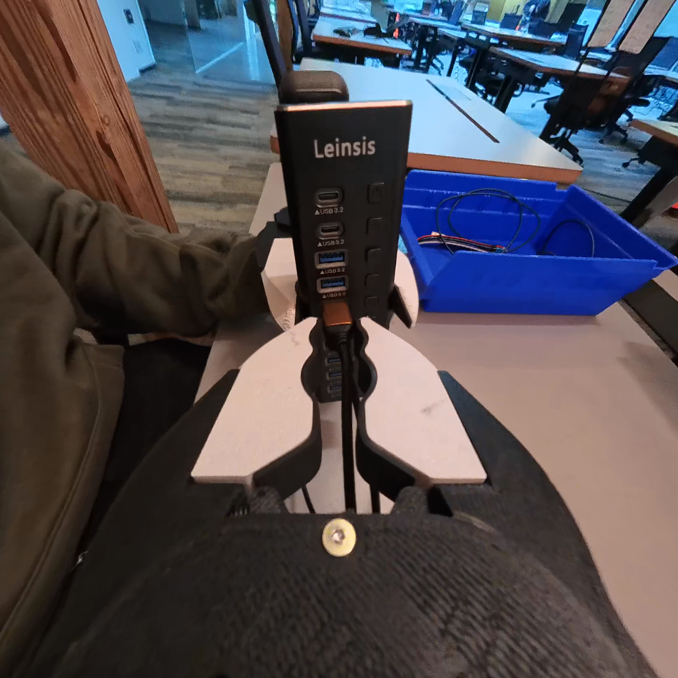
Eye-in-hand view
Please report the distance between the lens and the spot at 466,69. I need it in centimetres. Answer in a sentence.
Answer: Along the camera's viewing axis, the spot at 466,69 is 434.6 cm out.
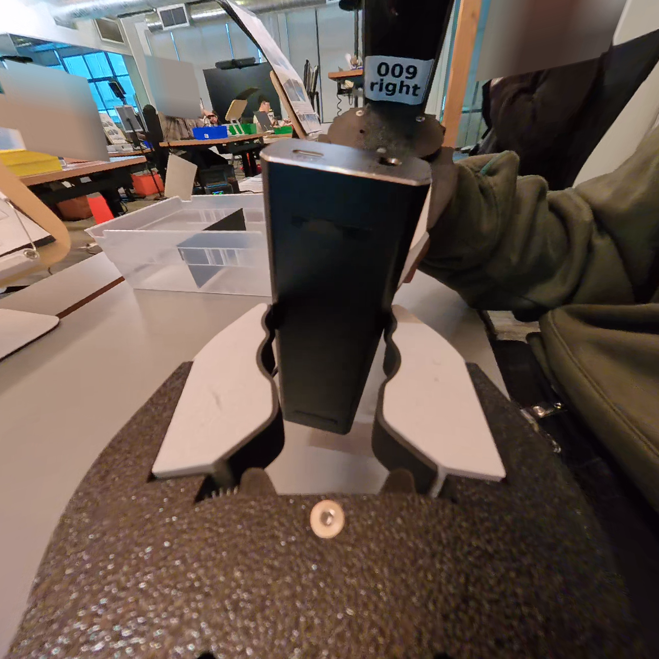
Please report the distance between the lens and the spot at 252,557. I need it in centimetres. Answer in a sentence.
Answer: Along the camera's viewing axis, the spot at 252,557 is 4.5 cm out.
